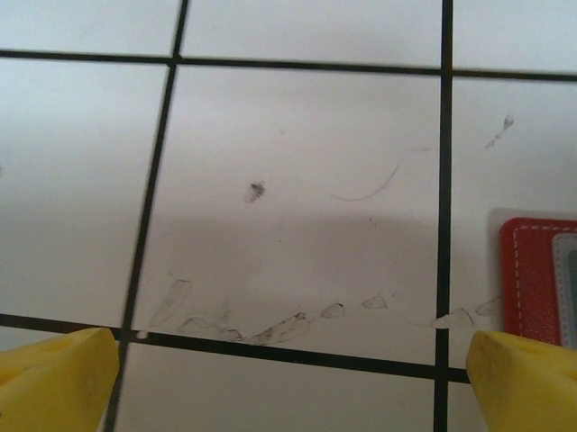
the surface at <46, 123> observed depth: 13cm
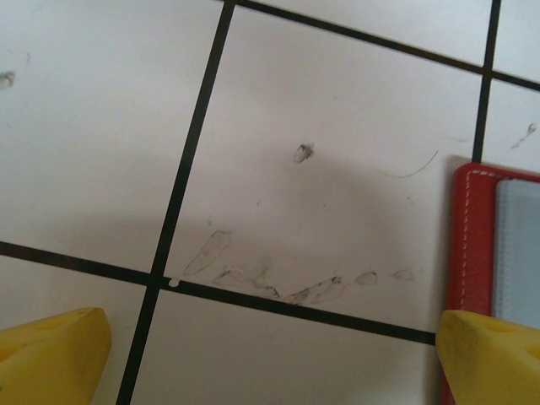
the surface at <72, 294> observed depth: 10cm
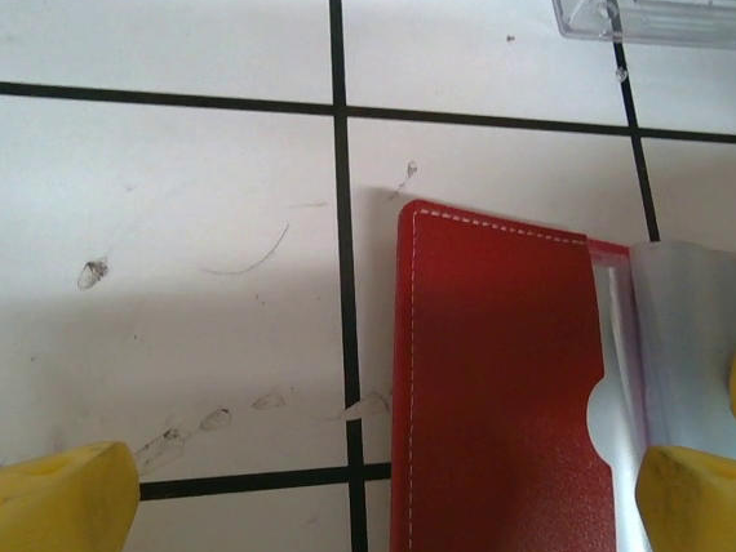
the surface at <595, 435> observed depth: 13cm
